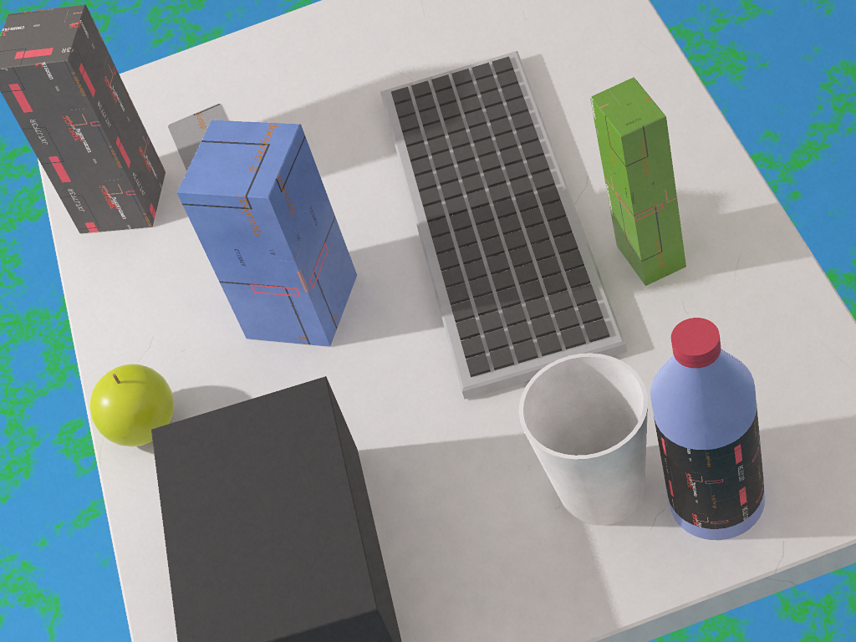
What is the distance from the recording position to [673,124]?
1390mm

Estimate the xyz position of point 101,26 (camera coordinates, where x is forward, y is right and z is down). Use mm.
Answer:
(3052, -613, -554)

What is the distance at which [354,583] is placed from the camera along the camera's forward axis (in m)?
1.056

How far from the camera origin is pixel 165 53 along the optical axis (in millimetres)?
2961

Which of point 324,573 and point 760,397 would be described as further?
point 760,397

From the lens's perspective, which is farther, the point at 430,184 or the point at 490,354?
the point at 430,184

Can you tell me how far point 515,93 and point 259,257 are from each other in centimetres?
31.9

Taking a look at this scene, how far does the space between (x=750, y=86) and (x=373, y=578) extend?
171.5 cm

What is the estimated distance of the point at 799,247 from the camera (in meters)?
1.278

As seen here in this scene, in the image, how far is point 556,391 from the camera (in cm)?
113.8

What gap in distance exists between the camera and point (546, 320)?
4.143ft

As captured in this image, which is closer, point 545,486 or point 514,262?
point 545,486

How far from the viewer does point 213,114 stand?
4.991 feet

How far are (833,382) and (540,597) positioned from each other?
0.890ft

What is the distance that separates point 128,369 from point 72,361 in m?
1.306

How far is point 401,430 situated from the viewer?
1246 millimetres

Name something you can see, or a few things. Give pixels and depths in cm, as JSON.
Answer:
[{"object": "box", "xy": [79, 119], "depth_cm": 134.3}]

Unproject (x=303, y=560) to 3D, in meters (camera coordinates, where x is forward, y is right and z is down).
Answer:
(1.075, -0.082, 0.159)
